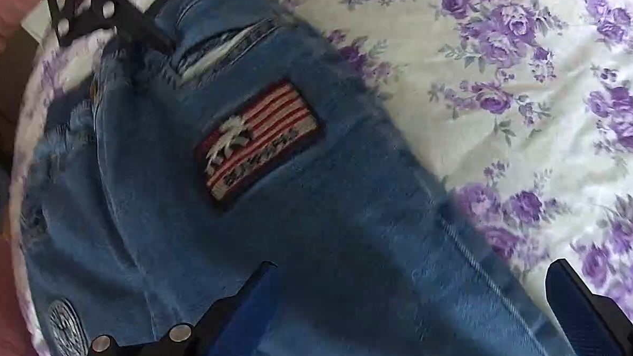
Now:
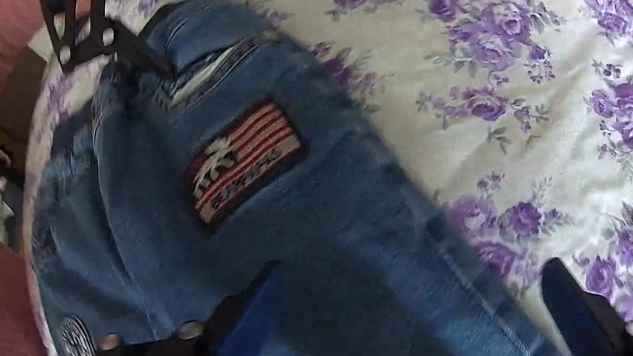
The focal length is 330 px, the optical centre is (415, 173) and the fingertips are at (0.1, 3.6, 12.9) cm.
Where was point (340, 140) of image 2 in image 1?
[355, 125]
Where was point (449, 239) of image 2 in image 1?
[458, 223]
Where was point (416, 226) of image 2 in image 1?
[428, 209]
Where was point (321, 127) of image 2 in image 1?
[337, 111]
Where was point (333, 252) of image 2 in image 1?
[346, 232]
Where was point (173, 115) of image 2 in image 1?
[183, 92]
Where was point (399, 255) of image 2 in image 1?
[412, 235]
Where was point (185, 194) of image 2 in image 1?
[195, 171]
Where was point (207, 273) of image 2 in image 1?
[218, 250]
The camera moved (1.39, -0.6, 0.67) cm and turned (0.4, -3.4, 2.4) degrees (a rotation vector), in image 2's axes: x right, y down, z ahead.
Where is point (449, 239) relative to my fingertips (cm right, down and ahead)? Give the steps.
Same point in image 1: (458, 223)
Lens distortion: small
With the camera's turn undone = (458, 223) rotated by (-0.4, 3.4, -2.4) degrees = (480, 224)
Parallax in x = 480 - 449 = 31 px
Pixels from centre = 480 - 415 = 65 px
Depth = (focal length * move right - pixels from centre * move ahead) / parallax = (330 * 1.39 - 65 * 0.67) / 31 = (458.7 - 43.55) / 31 = 415.15 / 31 = 13.4 cm
Right of the camera = (x - centre x) * depth / focal length = (449 - 415) * 13.4 / 330 = 1.4 cm
Down from the camera = (y - centre y) * depth / focal length = (239 - 173) * 13.4 / 330 = 2.7 cm
Offset = (right, down, depth) - fingertips = (1.4, 2.7, 13.4) - (0.1, 3.6, 12.9) = (1.3, -0.9, 0.5) cm
Between the fingers? maybe
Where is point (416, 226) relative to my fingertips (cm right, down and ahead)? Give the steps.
Same point in image 1: (428, 209)
Lens distortion: small
With the camera's turn undone = (428, 209) rotated by (-0.4, 3.4, -2.4) degrees = (449, 211)
Parallax in x = 449 - 416 = 33 px
Pixels from centre = 449 - 415 = 34 px
Depth = (focal length * move right - pixels from centre * move ahead) / parallax = (330 * 1.39 - 34 * 0.67) / 33 = (458.7 - 22.78) / 33 = 435.92 / 33 = 13.2 cm
Right of the camera = (x - centre x) * depth / focal length = (416 - 415) * 13.2 / 330 = 0.0 cm
Down from the camera = (y - centre y) * depth / focal length = (226 - 173) * 13.2 / 330 = 2.1 cm
Offset = (right, down, depth) - fingertips = (0.0, 2.1, 13.2) - (0.1, 3.6, 12.9) = (-0.1, -1.5, 0.3) cm
Between the fingers? maybe
